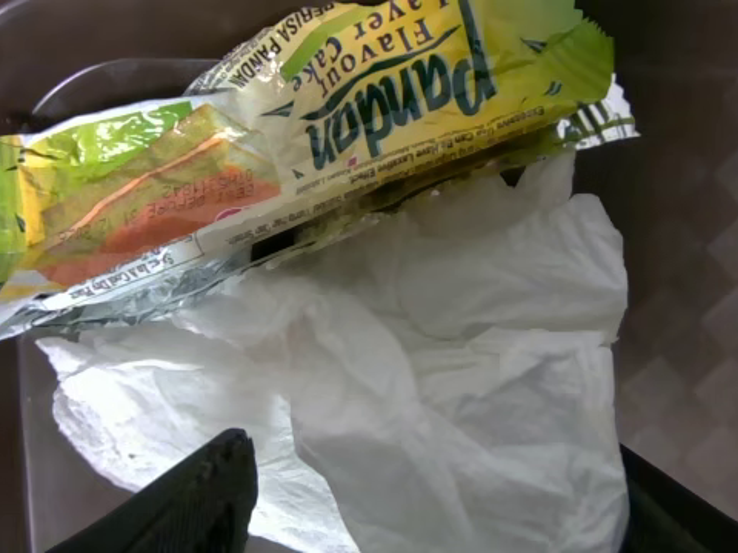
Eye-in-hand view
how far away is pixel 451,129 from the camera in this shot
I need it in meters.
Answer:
The camera is 0.085 m from pixel 451,129.
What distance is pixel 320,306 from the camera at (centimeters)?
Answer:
About 9.4 cm.
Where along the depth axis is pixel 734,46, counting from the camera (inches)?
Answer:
4.2 in, roughly.
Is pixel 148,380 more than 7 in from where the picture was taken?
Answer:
no
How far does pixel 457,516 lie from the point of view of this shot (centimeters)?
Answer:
Somewhere near 7.4 cm.
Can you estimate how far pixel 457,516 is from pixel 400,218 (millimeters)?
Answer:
Looks like 52 mm.
